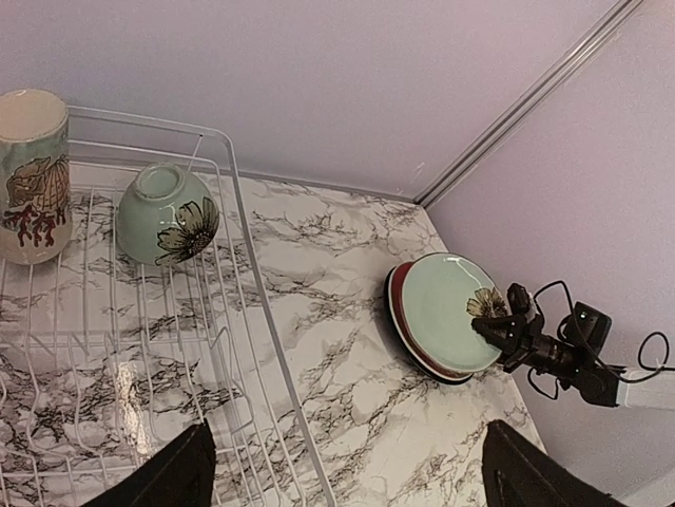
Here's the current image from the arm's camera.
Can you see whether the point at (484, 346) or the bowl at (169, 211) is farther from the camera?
the point at (484, 346)
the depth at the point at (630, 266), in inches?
approx. 21in
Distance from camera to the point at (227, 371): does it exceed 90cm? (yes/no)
no
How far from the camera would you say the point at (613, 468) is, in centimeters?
approx. 51cm
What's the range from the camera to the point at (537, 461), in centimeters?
approx. 7cm
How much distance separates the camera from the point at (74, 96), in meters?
approx. 0.31m
